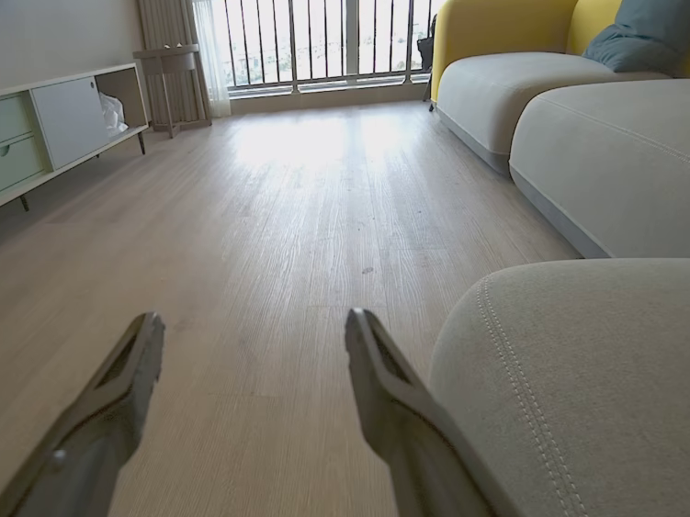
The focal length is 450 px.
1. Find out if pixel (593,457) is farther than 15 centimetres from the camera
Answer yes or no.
yes
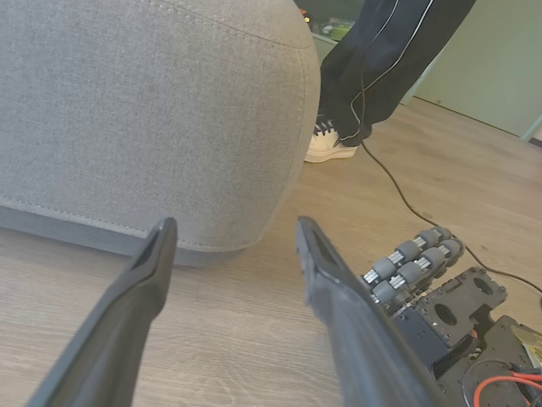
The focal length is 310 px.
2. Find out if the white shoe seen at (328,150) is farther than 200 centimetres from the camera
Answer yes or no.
no
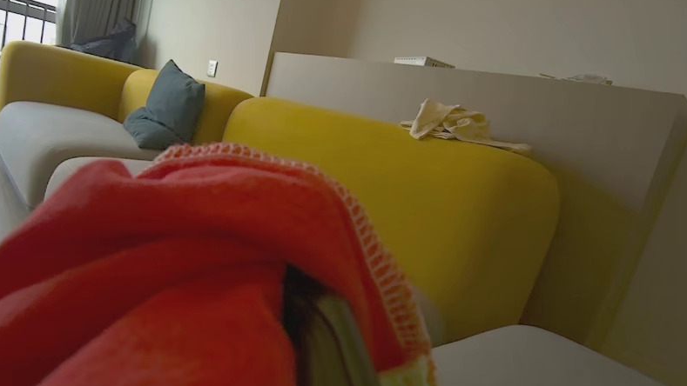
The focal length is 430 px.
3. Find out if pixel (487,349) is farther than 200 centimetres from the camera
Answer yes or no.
no
